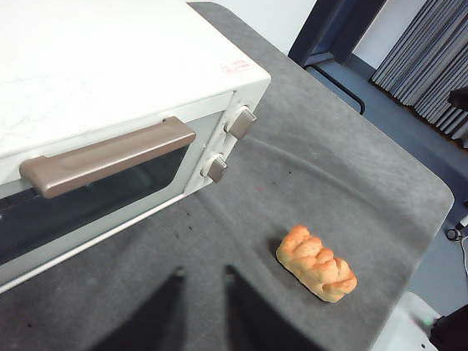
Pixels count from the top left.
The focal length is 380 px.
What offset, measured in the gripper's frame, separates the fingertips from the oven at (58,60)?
You'd move 11.4 cm left, 5.9 cm up and 20.2 cm forward.
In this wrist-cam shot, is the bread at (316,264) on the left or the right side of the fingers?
Right, no doubt.
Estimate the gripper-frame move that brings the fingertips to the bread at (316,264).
In the gripper frame, the offset from the fingertips to the bread at (316,264) is 13.8 cm right, 19.0 cm down and 31.2 cm forward.
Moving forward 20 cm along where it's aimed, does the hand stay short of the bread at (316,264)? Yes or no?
Yes
